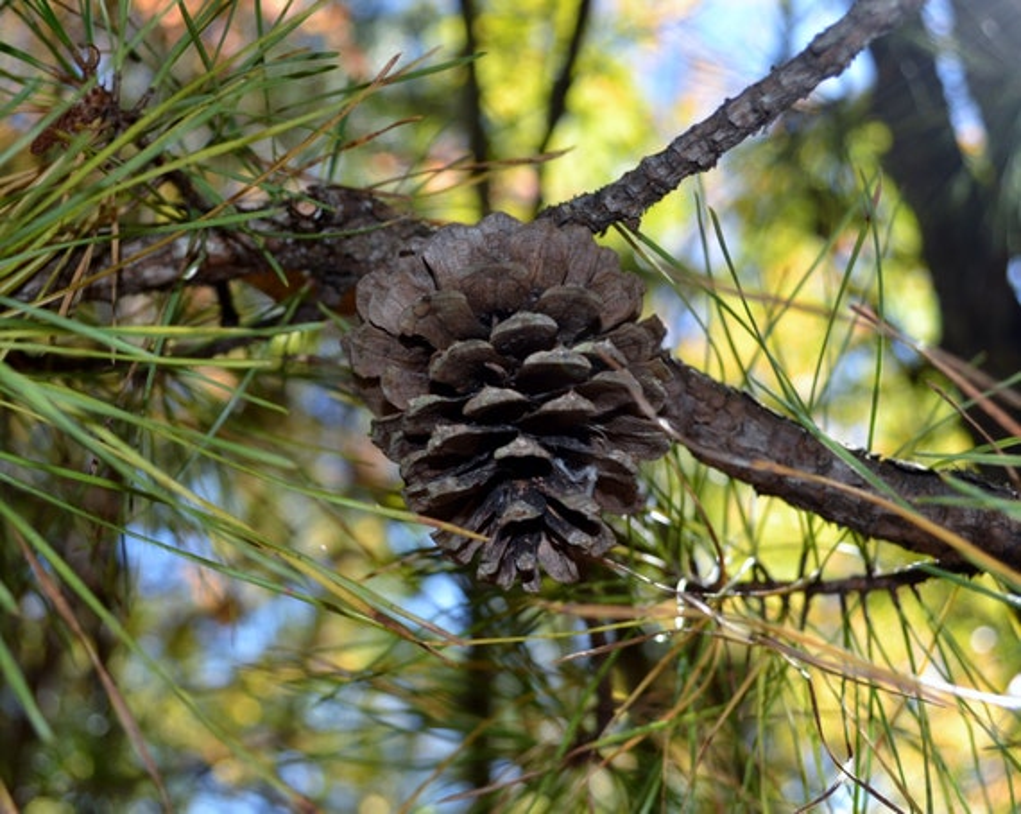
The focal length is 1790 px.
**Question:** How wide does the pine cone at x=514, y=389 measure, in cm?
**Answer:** 5 cm.

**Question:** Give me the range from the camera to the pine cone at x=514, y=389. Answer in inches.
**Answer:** 12 in.

